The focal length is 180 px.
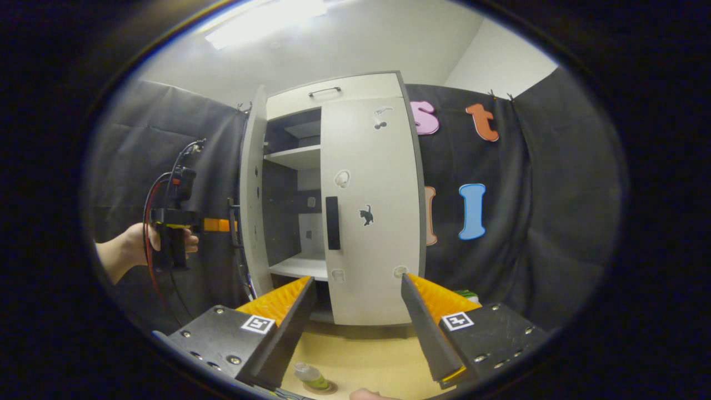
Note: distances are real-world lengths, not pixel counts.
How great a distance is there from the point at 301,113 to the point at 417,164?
0.428 metres

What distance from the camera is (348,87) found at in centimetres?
48.3

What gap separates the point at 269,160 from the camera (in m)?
0.556

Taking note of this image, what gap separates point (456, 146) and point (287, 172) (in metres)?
0.801

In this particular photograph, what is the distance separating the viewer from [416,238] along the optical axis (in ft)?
1.433

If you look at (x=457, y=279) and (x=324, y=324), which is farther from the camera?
(x=457, y=279)

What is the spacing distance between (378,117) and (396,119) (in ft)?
0.169

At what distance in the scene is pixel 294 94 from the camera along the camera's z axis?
517 millimetres

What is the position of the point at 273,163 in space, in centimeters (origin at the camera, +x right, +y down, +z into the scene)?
(-30.1, -17.0, 58.5)

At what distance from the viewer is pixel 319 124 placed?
0.629m

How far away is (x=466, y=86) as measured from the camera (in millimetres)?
1242

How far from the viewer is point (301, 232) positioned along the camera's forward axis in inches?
30.85

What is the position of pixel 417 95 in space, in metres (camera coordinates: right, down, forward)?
(0.335, -0.672, 0.764)

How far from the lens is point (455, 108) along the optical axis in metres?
0.733

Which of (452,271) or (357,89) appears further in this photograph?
(452,271)

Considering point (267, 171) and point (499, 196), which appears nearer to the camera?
point (267, 171)

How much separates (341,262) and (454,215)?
0.609 meters

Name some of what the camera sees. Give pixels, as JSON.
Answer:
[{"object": "round coaster", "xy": [330, 388]}, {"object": "small clear bottle", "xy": [310, 377]}]
